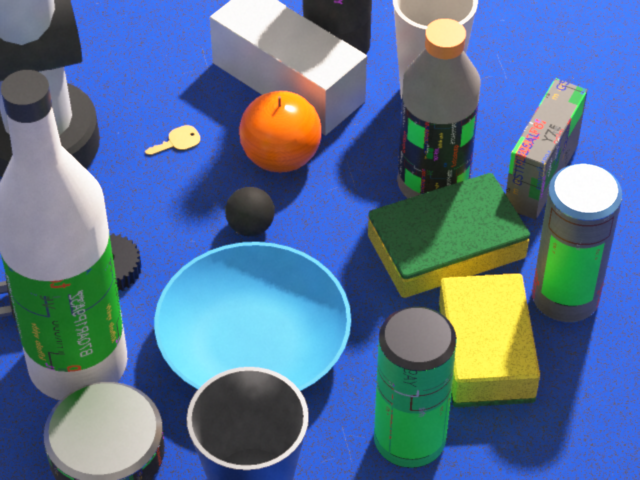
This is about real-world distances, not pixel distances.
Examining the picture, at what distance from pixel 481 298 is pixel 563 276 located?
2.54 inches

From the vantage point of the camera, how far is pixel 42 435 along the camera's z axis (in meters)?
1.266

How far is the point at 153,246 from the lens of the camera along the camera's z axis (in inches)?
54.22

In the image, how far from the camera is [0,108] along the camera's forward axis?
1397mm

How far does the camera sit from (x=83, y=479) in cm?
120.7

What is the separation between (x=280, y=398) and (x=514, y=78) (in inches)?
16.95

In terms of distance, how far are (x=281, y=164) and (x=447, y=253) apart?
160mm

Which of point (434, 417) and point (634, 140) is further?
point (634, 140)

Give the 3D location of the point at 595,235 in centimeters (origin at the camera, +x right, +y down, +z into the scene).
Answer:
(20.0, -0.3, 124.3)

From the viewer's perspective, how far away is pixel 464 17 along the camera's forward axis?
1425mm

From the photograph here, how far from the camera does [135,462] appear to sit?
3.975 ft

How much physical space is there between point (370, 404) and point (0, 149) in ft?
1.227

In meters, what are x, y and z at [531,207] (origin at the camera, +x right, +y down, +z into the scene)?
(0.171, -0.026, 1.385)

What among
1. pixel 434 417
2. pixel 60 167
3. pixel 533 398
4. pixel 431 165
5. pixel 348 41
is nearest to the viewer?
pixel 60 167

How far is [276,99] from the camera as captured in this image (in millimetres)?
1394

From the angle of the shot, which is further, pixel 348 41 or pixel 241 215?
pixel 348 41

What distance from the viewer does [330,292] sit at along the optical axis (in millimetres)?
1320
